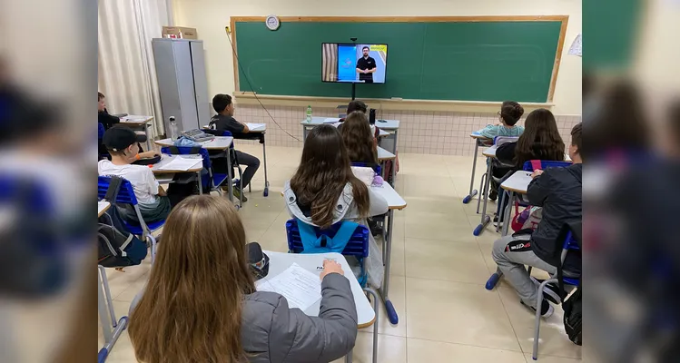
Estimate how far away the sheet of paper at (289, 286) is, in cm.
131.3
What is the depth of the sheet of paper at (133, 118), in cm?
461.5
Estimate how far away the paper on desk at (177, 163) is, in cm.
278.9
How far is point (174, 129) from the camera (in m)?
3.59
